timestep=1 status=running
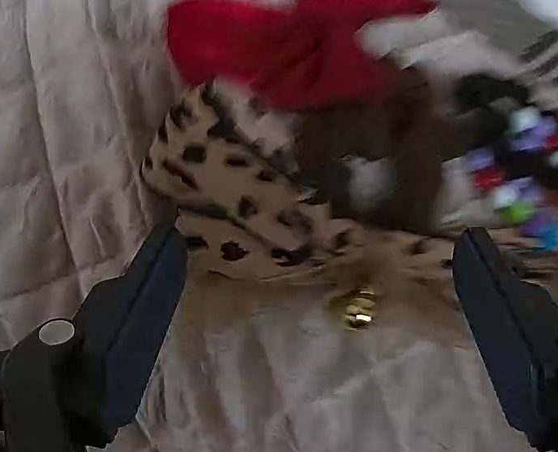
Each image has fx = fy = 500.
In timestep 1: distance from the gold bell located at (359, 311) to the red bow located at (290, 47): 0.091 m
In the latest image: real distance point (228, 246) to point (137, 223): 0.034 m
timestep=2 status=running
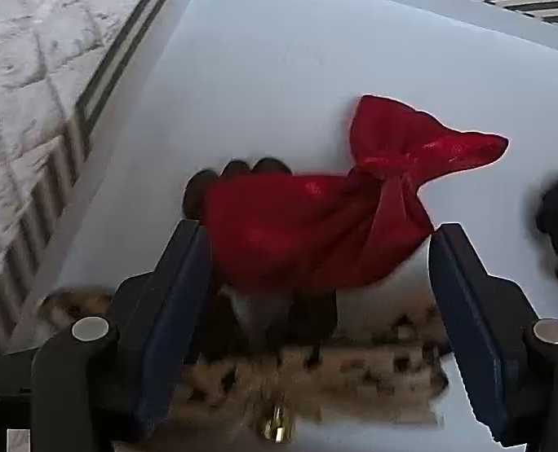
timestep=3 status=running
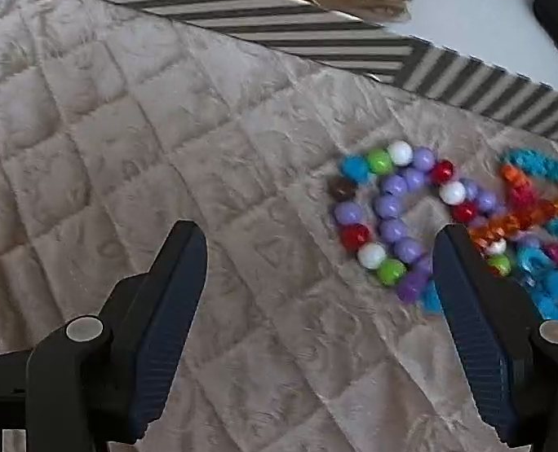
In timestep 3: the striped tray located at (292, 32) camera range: 0.193 m
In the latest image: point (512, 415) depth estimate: 0.068 m
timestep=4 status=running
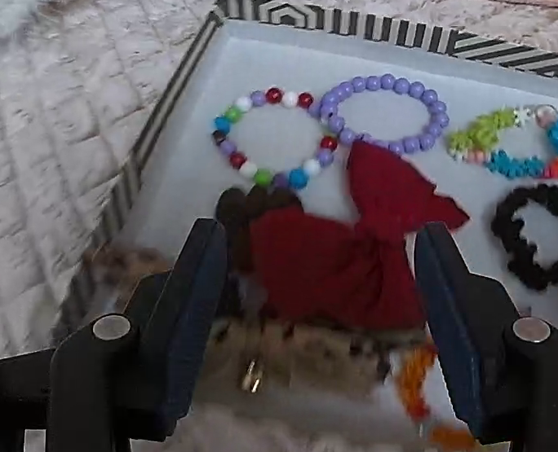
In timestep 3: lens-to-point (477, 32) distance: 0.226 m
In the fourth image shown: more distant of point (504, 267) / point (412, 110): point (412, 110)
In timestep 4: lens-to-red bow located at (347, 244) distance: 0.217 m
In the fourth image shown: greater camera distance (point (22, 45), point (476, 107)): point (22, 45)
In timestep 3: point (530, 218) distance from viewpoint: 0.182 m
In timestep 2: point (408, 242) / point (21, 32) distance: 0.214 m
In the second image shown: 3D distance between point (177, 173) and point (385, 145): 0.081 m
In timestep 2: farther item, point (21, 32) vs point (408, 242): point (21, 32)
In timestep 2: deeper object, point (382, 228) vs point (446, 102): point (446, 102)
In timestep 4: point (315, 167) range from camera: 0.263 m
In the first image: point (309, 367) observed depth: 0.163 m
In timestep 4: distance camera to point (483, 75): 0.284 m
